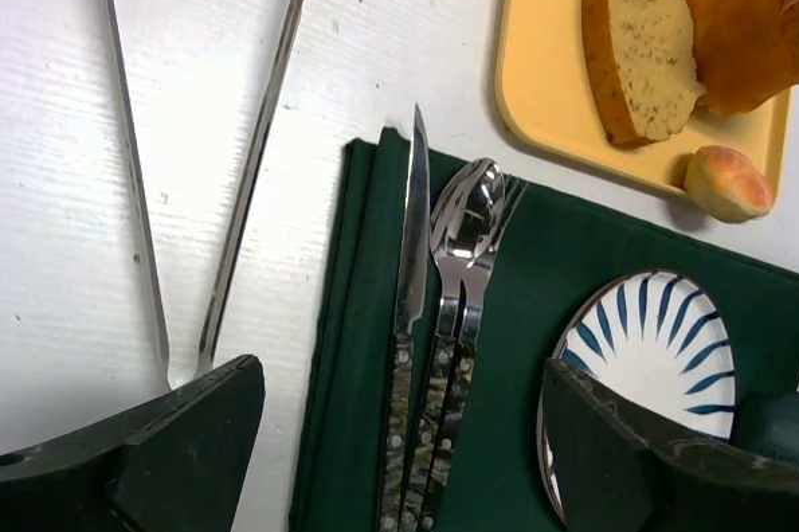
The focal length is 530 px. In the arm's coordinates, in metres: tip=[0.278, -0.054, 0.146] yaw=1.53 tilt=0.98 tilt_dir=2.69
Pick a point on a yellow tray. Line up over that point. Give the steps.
Yellow tray: pixel (544, 97)
Spot straight below the gripper: (275, 337)
Offset right in the image: about 0.169 m
Offset up in the image: about 0.149 m
Image right, in the arm's axes = (cos(yaw), sin(yaw)) = (cos(1.53), sin(1.53)) = (0.041, 0.999)
Image up, in the arm's axes = (-sin(yaw), cos(yaw)) = (-0.999, 0.041)
Move = offset right * image right + offset up * image up = 0.169 * (0.041, 0.999) + 0.149 * (-0.999, 0.041) = (-0.142, 0.175) m
New position = tip + move = (0.278, -0.054) + (-0.142, 0.175) = (0.136, 0.121) m
Length of the move = sqrt((-0.142)^2 + 0.175^2) = 0.225 m
Lined up before the move (within 0.02 m)? 0.225 >= 0.02, so no
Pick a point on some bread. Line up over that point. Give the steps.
Bread: pixel (637, 23)
Spot straight below the gripper: (275, 337)
Offset right in the image: about 0.224 m
Offset up in the image: about 0.199 m
Image right, in the arm's axes = (cos(yaw), sin(yaw)) = (cos(1.53), sin(1.53)) = (0.041, 0.999)
Image up, in the arm's axes = (-sin(yaw), cos(yaw)) = (-0.999, 0.041)
Move = offset right * image right + offset up * image up = 0.224 * (0.041, 0.999) + 0.199 * (-0.999, 0.041) = (-0.190, 0.232) m
New position = tip + move = (0.278, -0.054) + (-0.190, 0.232) = (0.088, 0.178) m
Length of the move = sqrt((-0.190)^2 + 0.232^2) = 0.300 m
Lined up before the move (within 0.02 m)? 0.300 >= 0.02, so no
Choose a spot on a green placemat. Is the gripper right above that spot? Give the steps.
Green placemat: pixel (568, 245)
Spot straight below the gripper: (275, 337)
Offset right in the image: about 0.180 m
Offset up in the image: about 0.054 m
Image right, in the arm's axes = (cos(yaw), sin(yaw)) = (cos(1.53), sin(1.53)) = (0.041, 0.999)
Image up, in the arm's axes = (-sin(yaw), cos(yaw)) = (-0.999, 0.041)
Move = offset right * image right + offset up * image up = 0.180 * (0.041, 0.999) + 0.054 * (-0.999, 0.041) = (-0.047, 0.182) m
New position = tip + move = (0.278, -0.054) + (-0.047, 0.182) = (0.231, 0.128) m
Length of the move = sqrt((-0.047)^2 + 0.182^2) = 0.188 m
Lined up (within 0.02 m)? 0.188 >= 0.02, so no
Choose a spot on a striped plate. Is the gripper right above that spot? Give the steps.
Striped plate: pixel (649, 337)
Spot straight below the gripper: (275, 337)
Offset right in the image: about 0.266 m
Offset up in the image: about -0.008 m
Image right, in the arm's axes = (cos(yaw), sin(yaw)) = (cos(1.53), sin(1.53)) = (0.041, 0.999)
Image up, in the arm's axes = (-sin(yaw), cos(yaw)) = (-0.999, 0.041)
Move = offset right * image right + offset up * image up = 0.266 * (0.041, 0.999) + (-0.008) * (-0.999, 0.041) = (0.019, 0.265) m
New position = tip + move = (0.278, -0.054) + (0.019, 0.265) = (0.297, 0.211) m
Length of the move = sqrt(0.019^2 + 0.265^2) = 0.266 m
Lined up (within 0.02 m)? 0.266 >= 0.02, so no
